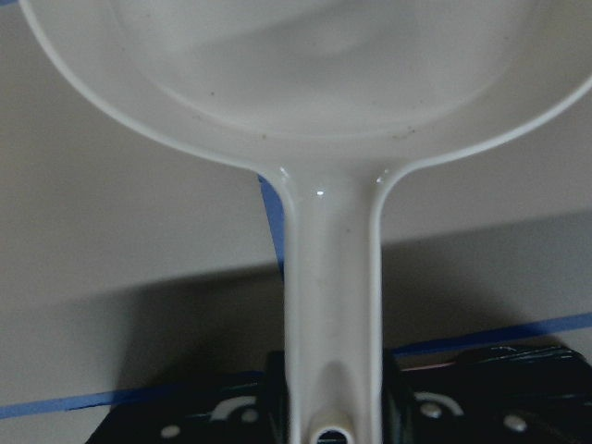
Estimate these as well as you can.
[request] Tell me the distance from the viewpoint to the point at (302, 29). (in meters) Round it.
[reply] 0.20 meters.
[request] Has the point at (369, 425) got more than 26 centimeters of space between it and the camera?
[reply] No.
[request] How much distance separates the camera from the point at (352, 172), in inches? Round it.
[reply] 6 inches.
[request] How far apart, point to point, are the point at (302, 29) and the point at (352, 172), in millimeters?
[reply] 91 millimeters.
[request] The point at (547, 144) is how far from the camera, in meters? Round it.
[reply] 0.22 meters.
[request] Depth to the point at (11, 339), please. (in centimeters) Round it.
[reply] 27 centimeters.
